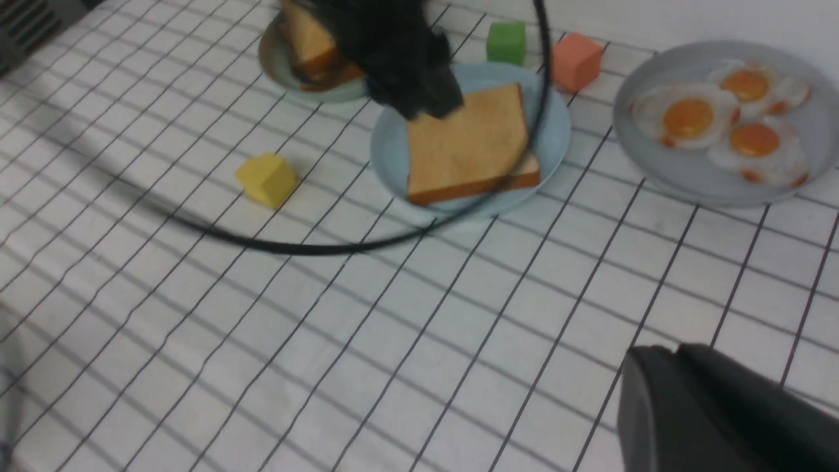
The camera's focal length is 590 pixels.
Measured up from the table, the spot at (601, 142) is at 0 cm.
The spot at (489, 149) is 3 cm above the table.
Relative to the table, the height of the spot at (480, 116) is 3 cm.
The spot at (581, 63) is 3 cm above the table.
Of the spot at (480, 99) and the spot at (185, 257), the spot at (480, 99) is higher.
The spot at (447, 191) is 2 cm above the table.
